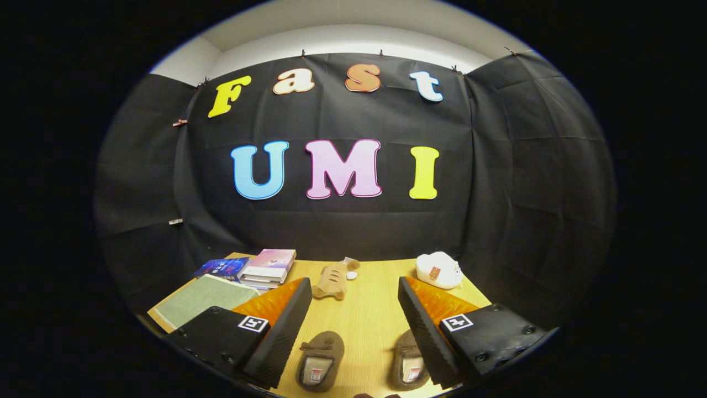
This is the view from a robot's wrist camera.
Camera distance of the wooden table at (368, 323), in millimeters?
~406 millimeters.
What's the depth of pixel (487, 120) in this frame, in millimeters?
~747 millimeters.
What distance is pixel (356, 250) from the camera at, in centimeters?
~90.9 centimeters.
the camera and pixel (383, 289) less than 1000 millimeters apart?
Yes.
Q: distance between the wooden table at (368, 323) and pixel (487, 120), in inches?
~49.6 inches.
